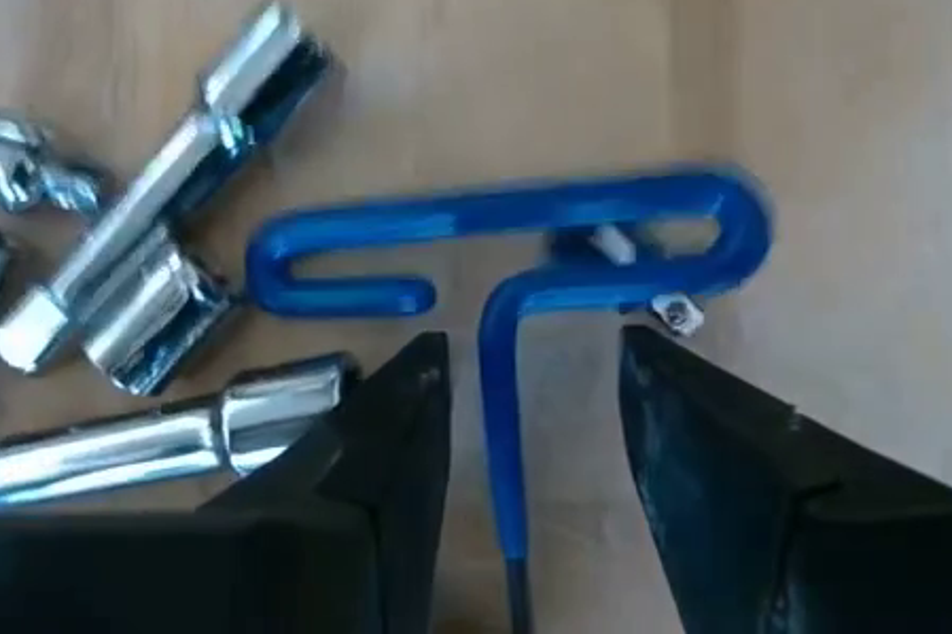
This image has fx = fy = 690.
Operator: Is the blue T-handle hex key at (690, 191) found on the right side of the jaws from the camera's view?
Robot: yep
